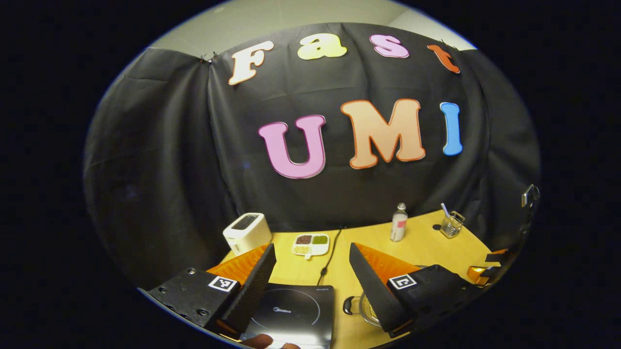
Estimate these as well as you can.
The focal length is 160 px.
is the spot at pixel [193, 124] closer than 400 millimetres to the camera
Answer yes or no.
no

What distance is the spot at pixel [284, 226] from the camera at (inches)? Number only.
29.7

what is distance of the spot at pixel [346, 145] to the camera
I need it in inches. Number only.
23.5

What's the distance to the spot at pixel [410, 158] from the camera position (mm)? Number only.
542

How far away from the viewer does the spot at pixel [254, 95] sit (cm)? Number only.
61.4

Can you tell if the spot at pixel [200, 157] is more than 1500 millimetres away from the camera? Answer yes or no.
no

